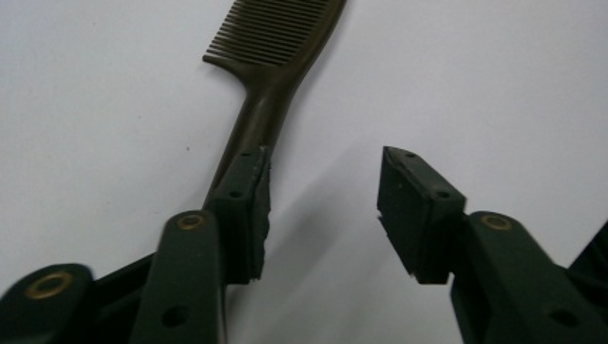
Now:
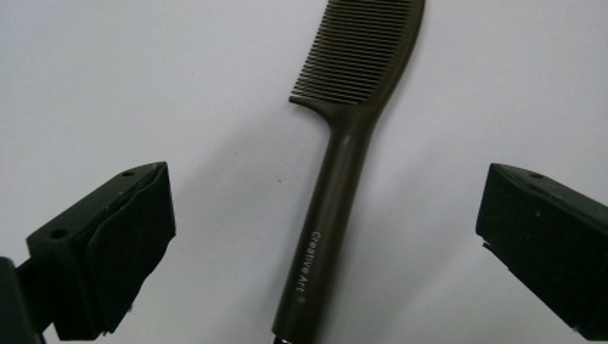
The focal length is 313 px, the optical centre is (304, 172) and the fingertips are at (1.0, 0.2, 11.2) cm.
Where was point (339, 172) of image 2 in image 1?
[251, 137]
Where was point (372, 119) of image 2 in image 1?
[291, 82]
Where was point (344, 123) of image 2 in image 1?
[261, 85]
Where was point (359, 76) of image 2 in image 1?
[281, 39]
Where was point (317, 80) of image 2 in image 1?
[235, 40]
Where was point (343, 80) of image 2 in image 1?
[263, 42]
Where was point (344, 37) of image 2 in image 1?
out of view
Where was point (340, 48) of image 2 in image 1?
[262, 6]
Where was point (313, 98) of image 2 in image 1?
[229, 58]
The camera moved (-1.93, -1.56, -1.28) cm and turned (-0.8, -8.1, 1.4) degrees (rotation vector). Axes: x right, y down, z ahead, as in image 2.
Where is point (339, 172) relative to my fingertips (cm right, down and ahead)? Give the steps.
Match in image 1: (251, 137)
Lens distortion: small
Corrected for the turn = (251, 137) rotated by (0.8, 8.1, -1.4) degrees = (295, 134)
Parallax in x = 295 - 339 = -44 px
Pixels from centre = 295 - 304 = -9 px
Depth = (focal length * move right - pixels from centre * move ahead) / parallax = (313 * (-1.93) - (-9) * (-1.28)) / (-44) = (-604.09 - 11.52) / (-44) = -615.61 / (-44) = 14.0 cm
Right of the camera = (x - centre x) * depth / focal length = (339 - 304) * 14.0 / 313 = 1.6 cm
Down from the camera = (y - centre y) * depth / focal length = (172 - 172) * 14.0 / 313 = 0.0 cm
From the fingertips = (right, down, depth) - fingertips = (1.6, 0.0, 14.0) - (1.0, 0.2, 11.2) = (0.6, -0.2, 2.8) cm
Is that point where the fingertips would close? no
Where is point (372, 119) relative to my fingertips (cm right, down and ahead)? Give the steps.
Match in image 1: (291, 82)
Lens distortion: small
Corrected for the turn = (291, 82) rotated by (0.8, 8.1, -1.4) degrees = (333, 77)
Parallax in y = 77 - 119 = -42 px
Pixels from centre = 77 - 172 = -95 px
Depth = (focal length * move down - pixels from centre * move ahead) / parallax = (313 * (-1.56) - (-95) * (-1.28)) / (-42) = (-488.28 - 121.6) / (-42) = -609.88 / (-42) = 14.5 cm
Right of the camera = (x - centre x) * depth / focal length = (372 - 304) * 14.5 / 313 = 3.2 cm
Down from the camera = (y - centre y) * depth / focal length = (119 - 172) * 14.5 / 313 = -2.5 cm
From the fingertips = (right, down, depth) - fingertips = (3.2, -2.5, 14.5) - (1.0, 0.2, 11.2) = (2.2, -2.7, 3.3) cm
Is that point where the fingertips would close? no
